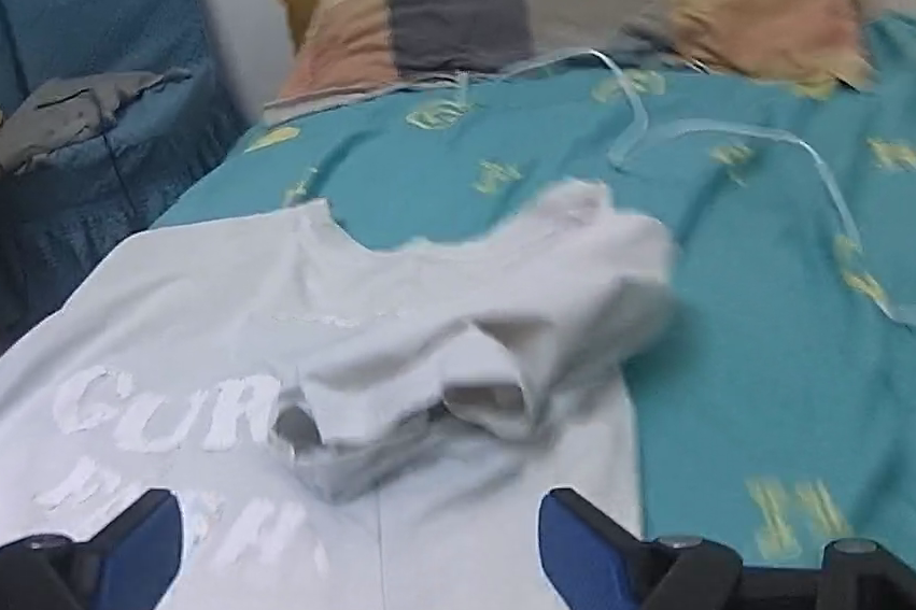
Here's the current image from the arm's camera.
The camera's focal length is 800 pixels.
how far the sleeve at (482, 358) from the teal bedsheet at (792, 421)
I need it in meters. About 0.170m, straight-line.
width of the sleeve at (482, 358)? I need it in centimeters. Approximately 7.3cm.
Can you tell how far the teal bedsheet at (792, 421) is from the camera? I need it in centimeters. 36.4cm, roughly.
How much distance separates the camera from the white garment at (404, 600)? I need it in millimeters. I'd say 305mm.
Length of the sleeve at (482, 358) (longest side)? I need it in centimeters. I'd put the sleeve at (482, 358) at 21.0cm.
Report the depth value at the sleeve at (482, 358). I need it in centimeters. Close to 35.0cm.
